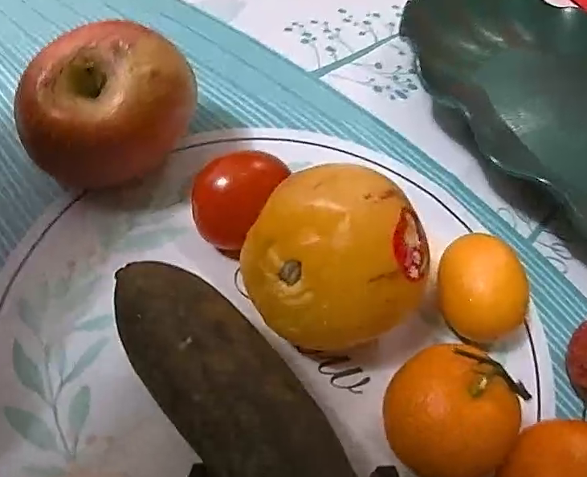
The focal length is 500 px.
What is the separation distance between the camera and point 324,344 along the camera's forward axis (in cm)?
13.5

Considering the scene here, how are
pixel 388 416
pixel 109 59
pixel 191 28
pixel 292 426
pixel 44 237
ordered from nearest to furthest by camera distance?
pixel 292 426 < pixel 388 416 < pixel 109 59 < pixel 44 237 < pixel 191 28

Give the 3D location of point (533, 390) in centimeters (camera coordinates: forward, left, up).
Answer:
(15.4, -8.6, -5.1)

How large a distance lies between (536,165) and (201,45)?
18.0cm

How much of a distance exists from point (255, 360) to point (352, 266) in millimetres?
34

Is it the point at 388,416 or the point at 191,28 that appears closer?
the point at 388,416

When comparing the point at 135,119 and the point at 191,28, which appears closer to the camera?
the point at 135,119

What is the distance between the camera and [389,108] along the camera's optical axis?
232 millimetres

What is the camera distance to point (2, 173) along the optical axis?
193 millimetres

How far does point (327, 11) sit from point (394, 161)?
0.442 feet

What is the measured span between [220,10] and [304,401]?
0.249m

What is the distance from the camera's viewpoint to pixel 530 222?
0.200m

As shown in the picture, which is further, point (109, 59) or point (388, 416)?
point (109, 59)

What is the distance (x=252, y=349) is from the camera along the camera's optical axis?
0.367 feet

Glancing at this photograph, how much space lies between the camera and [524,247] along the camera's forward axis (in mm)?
191

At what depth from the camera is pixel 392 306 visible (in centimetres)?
12.8

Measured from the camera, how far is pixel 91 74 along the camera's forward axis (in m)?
0.152

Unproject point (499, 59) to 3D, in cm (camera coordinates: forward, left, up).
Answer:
(26.9, -12.2, 11.6)

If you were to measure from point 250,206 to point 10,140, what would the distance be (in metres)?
0.136

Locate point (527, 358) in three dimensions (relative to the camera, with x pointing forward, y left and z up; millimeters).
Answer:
(161, -86, -40)

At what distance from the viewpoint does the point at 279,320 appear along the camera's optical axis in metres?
0.137

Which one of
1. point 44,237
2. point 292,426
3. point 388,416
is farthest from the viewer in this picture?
point 44,237
